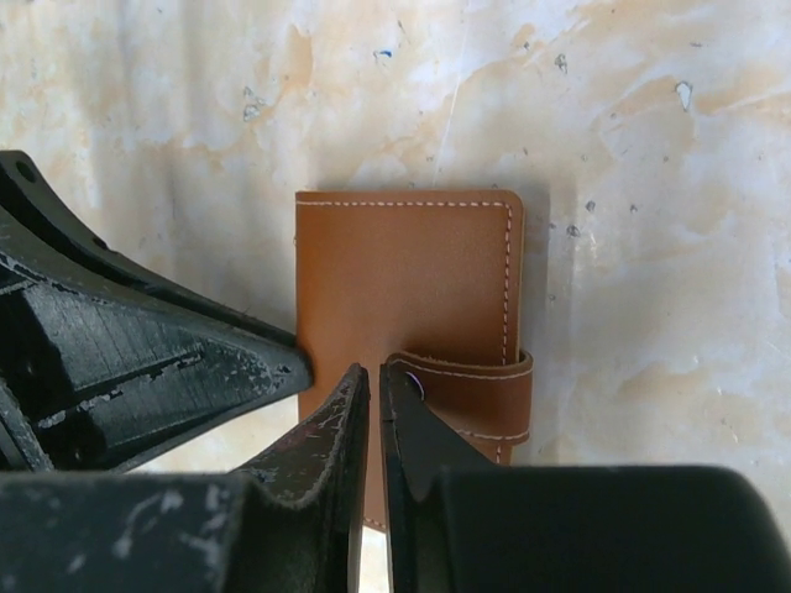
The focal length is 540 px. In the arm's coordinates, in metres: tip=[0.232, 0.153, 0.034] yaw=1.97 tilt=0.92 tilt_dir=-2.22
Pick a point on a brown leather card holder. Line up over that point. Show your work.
Brown leather card holder: pixel (407, 253)
Spot straight below the gripper: (420, 358)
Error right in the picture ≈ 0.005 m, ignoring height (the point only appears left of the landing spot because of the viewpoint)
Error up in the picture ≈ 0.033 m
Picture right, in the arm's axes = (cos(yaw), sin(yaw)) = (cos(1.97), sin(1.97)) = (-0.389, 0.921)
Picture up, in the arm's axes = (-sin(yaw), cos(yaw)) = (-0.921, -0.389)
Move = error right * picture right + error up * picture up = 0.005 * (-0.389, 0.921) + 0.033 * (-0.921, -0.389) = (-0.032, -0.008) m
New position = tip + move = (0.232, 0.153) + (-0.032, -0.008) = (0.200, 0.145) m
Distance to move = sqrt((-0.032)^2 + (-0.008)^2) = 0.033 m
Lined up to begin with (within 0.02 m)? 0.033 >= 0.02, so no
